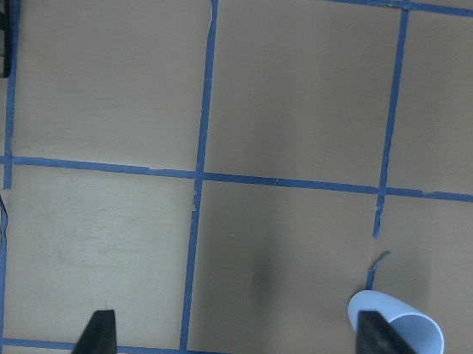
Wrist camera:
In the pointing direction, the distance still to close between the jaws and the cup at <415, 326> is 0.292 m.
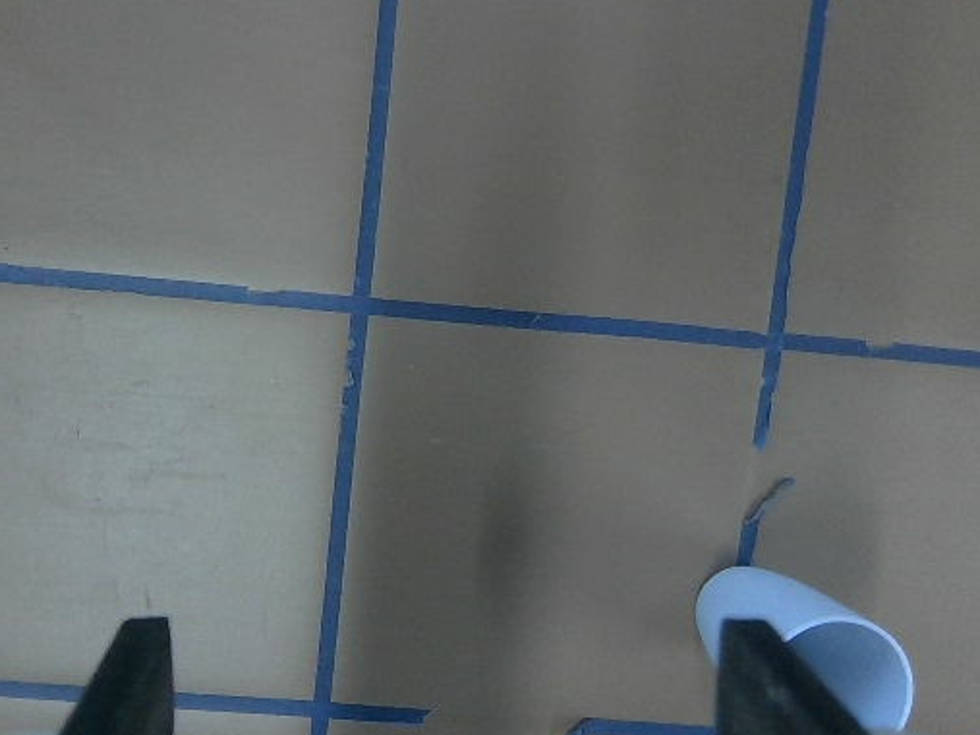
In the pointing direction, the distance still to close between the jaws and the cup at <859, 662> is 0.287 m.
